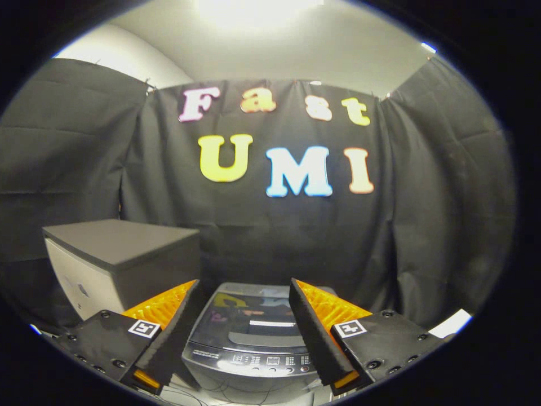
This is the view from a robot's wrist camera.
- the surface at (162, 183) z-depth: 93.7 centimeters
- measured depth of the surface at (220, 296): 45.1 centimeters
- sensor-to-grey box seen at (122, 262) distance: 19.4 centimeters
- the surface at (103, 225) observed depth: 37.6 centimeters
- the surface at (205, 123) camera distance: 101.9 centimeters
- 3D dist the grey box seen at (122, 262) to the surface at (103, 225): 33.0 centimeters
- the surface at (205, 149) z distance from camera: 100.9 centimeters
